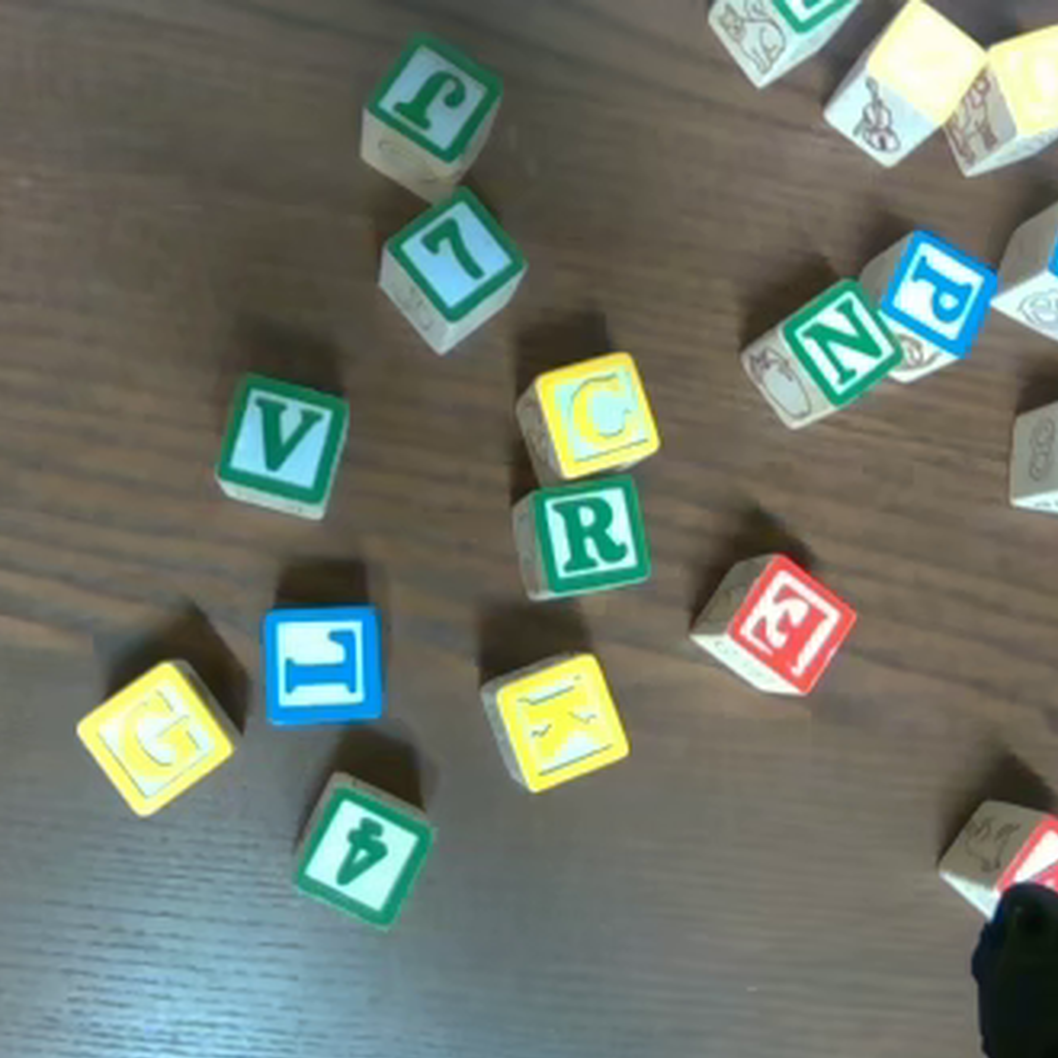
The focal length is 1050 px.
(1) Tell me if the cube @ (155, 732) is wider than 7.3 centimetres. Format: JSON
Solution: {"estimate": false}
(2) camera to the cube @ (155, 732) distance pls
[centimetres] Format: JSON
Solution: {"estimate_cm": 27.1}
